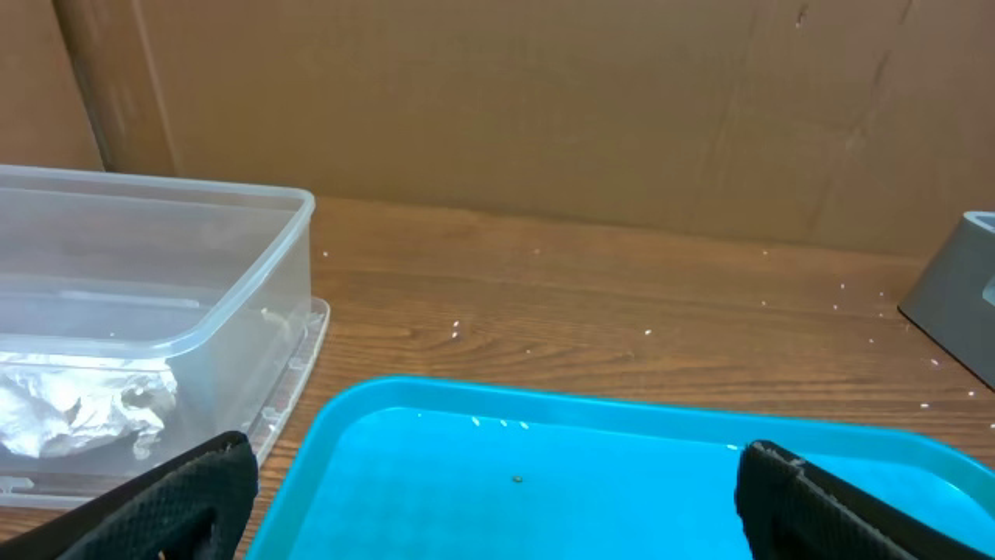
the pale foil wrapper lateral offset from jaws (inches; use signs: + is right) = -8.2
forward distance from fingertips along the tool axis to the pale foil wrapper (inches) = 5.0
